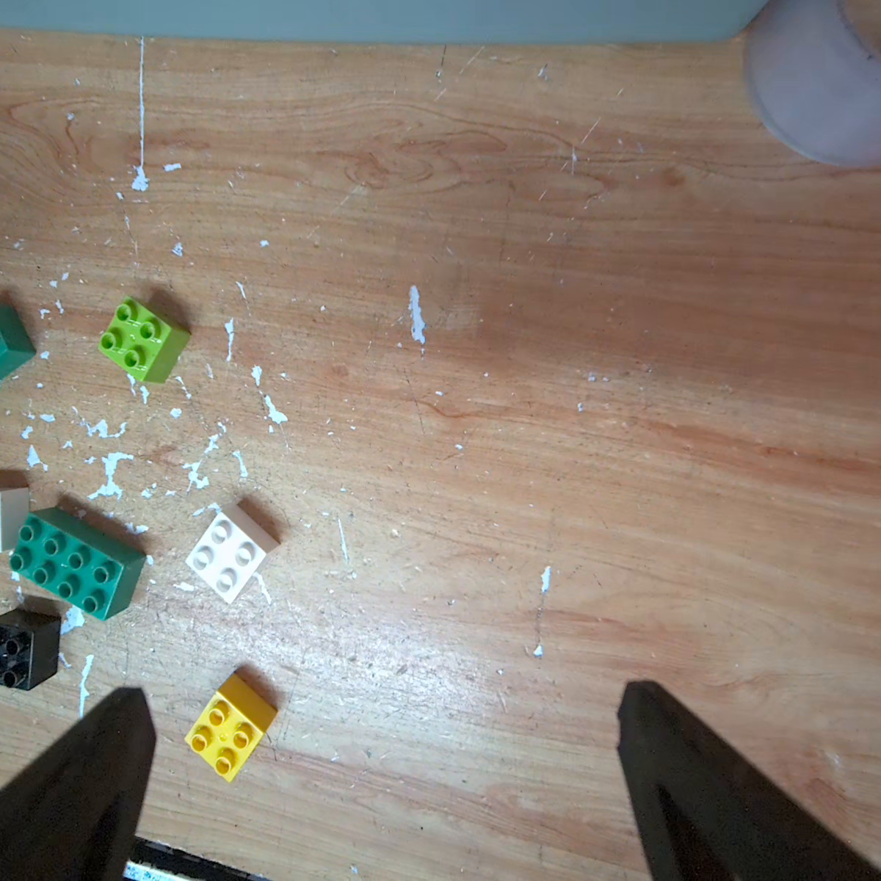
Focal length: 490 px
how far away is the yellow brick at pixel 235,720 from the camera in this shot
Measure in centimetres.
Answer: 25.1cm.
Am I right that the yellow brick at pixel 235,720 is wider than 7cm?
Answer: No.
